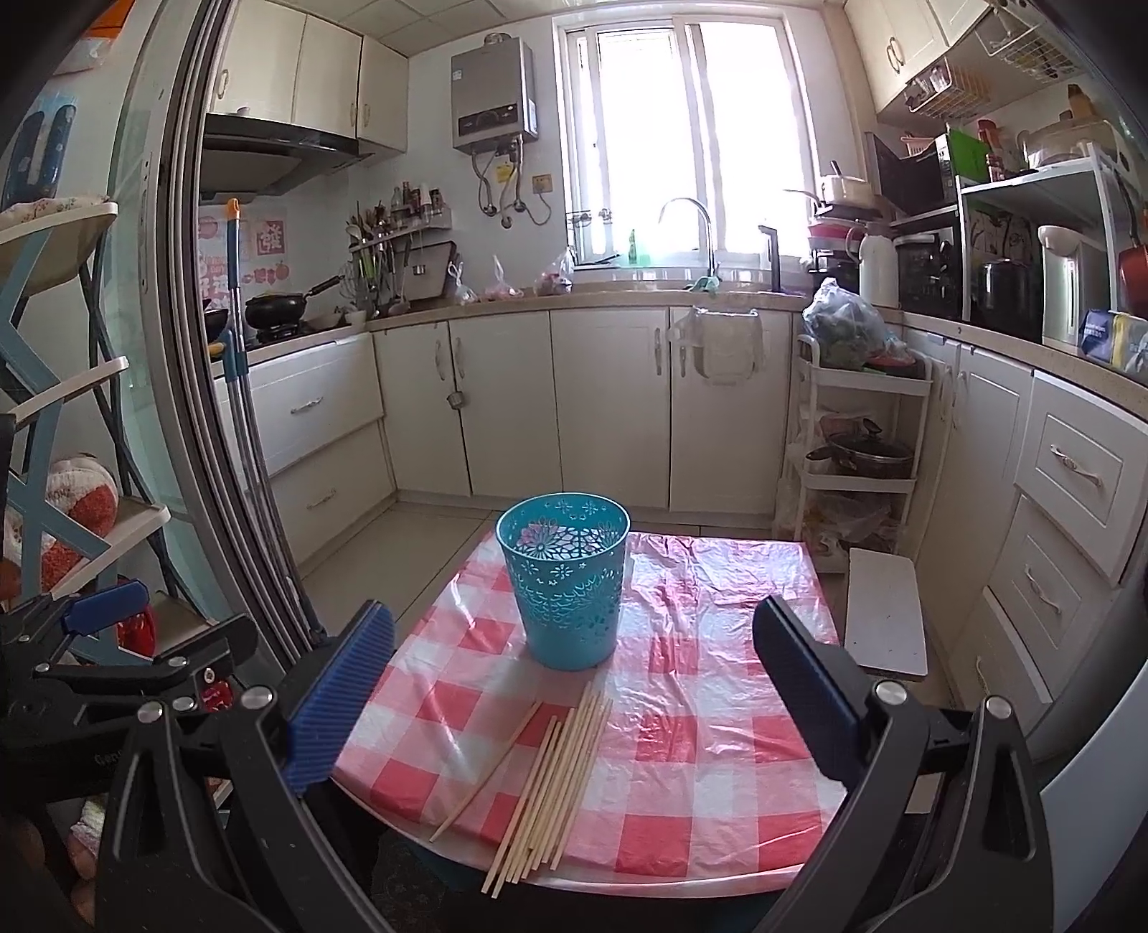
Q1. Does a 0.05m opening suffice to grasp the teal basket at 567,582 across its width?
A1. No

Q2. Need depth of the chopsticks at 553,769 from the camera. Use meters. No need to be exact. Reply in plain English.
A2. The chopsticks at 553,769 lies at roughly 0.33m from the camera.

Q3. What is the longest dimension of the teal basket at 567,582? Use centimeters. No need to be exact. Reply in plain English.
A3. At full length, the teal basket at 567,582 measures close to 20cm.

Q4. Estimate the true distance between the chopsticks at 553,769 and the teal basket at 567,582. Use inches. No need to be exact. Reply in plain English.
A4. The Euclidean distance from the chopsticks at 553,769 to the teal basket at 567,582 measures 7in.

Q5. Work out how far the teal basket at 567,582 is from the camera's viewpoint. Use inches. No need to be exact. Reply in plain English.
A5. The camera sees the teal basket at 567,582 at a depth of 15in.

